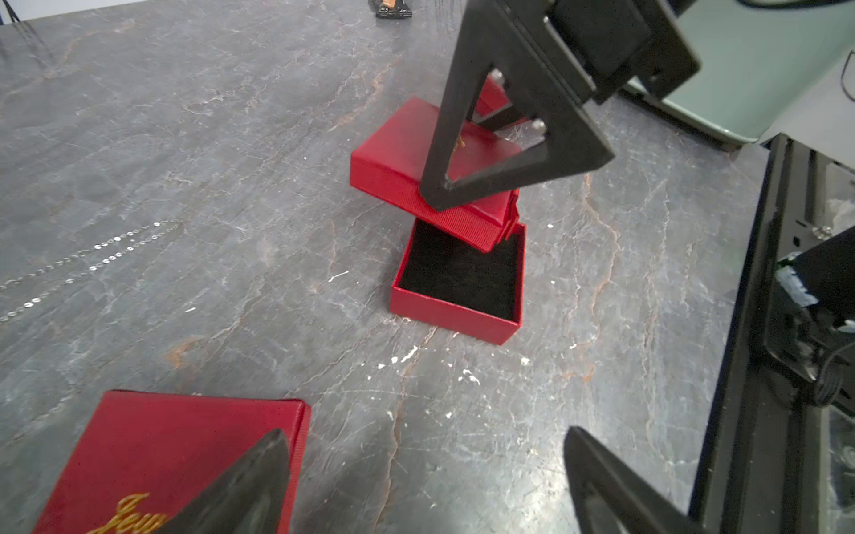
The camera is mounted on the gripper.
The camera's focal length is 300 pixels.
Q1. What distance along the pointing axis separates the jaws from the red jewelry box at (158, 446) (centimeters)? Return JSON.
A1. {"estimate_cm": 1.7}

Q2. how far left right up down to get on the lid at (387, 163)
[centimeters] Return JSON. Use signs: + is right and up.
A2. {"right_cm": -1.9, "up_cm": 6.4}

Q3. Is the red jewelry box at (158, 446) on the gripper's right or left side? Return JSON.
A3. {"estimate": "left"}

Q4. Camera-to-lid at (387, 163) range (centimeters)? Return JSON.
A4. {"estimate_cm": 15.4}

